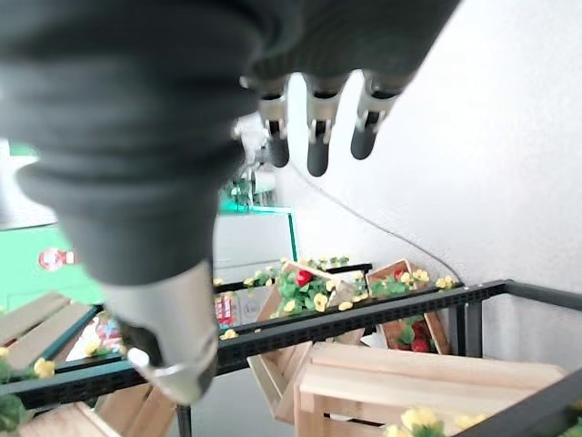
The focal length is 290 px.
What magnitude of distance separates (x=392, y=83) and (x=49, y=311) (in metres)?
1.09

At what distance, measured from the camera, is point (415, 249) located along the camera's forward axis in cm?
115.5

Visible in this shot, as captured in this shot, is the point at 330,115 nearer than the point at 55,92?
No

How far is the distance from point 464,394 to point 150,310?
0.50m

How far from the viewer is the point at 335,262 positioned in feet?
4.59

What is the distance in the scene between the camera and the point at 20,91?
0.161 ft

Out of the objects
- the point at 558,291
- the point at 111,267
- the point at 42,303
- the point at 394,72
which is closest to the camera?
the point at 111,267

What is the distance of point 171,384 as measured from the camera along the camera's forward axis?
0.310ft

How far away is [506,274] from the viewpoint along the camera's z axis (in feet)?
2.74

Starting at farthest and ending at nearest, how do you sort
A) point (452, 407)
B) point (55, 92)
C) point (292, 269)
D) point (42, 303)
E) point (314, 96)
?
point (292, 269) → point (42, 303) → point (452, 407) → point (314, 96) → point (55, 92)

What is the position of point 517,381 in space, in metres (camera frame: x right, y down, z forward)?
(0.369, 0.230, 0.440)

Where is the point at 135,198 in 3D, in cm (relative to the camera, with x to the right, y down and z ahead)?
(-3.0, -0.7, 6.0)

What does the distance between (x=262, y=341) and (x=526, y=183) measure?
0.80m

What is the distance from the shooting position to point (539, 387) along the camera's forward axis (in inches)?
16.51

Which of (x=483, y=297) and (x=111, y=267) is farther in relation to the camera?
(x=483, y=297)

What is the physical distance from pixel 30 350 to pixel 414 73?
889 mm

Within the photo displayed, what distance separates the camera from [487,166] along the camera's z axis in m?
0.86

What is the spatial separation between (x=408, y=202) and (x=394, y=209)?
89mm

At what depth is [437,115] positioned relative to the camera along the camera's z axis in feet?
3.33

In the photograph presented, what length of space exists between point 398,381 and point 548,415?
0.19 metres

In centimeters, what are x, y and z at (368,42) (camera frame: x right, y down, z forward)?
(2.4, -5.0, 7.6)

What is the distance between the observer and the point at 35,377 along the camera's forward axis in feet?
1.81
